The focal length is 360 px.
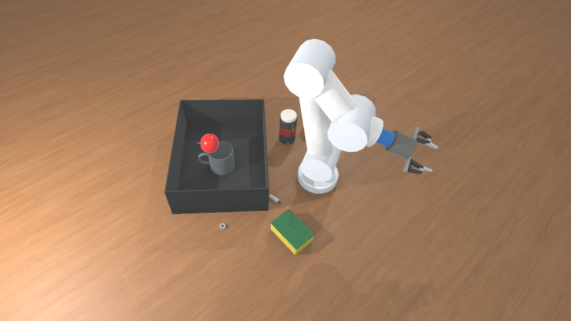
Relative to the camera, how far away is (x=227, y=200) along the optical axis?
107.5 centimetres

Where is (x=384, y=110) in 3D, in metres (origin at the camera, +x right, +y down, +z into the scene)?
(0.411, -0.208, 1.474)

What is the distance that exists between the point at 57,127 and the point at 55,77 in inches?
12.60

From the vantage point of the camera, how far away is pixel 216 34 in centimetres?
177.9

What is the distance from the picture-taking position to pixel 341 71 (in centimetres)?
163.5

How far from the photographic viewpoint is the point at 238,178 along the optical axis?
1.21 m

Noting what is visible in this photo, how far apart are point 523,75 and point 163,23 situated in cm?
178.3

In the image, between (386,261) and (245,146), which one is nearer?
(386,261)

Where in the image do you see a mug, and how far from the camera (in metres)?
[220,164], 1.170 metres

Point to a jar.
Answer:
(287, 127)

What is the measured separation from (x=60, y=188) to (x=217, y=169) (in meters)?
0.50

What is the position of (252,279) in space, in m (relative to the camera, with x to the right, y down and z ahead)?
(-0.091, 0.333, 0.989)

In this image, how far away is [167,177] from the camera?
105.1 cm

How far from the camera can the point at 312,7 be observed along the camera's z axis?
6.569 ft

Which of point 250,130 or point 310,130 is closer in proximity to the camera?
point 310,130

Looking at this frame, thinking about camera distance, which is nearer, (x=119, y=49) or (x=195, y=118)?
(x=195, y=118)

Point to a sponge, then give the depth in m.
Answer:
[292, 231], 1.047 m

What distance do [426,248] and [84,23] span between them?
73.11 inches

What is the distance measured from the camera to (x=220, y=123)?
137.0 centimetres

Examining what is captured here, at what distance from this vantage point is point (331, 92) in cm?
88.8
